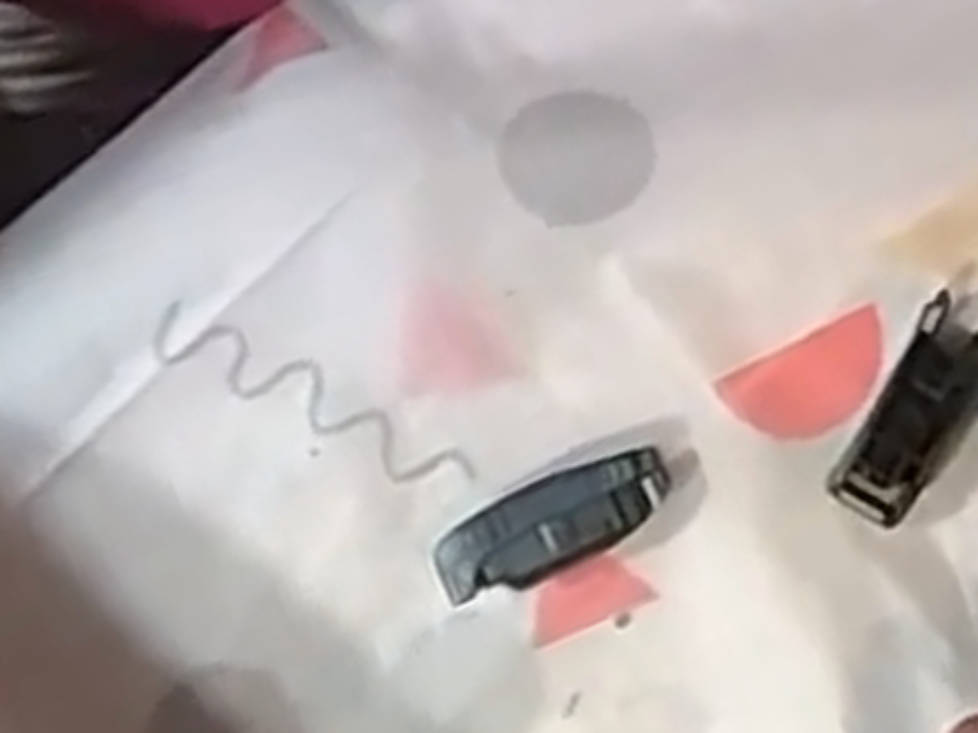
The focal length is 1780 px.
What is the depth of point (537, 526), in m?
0.365
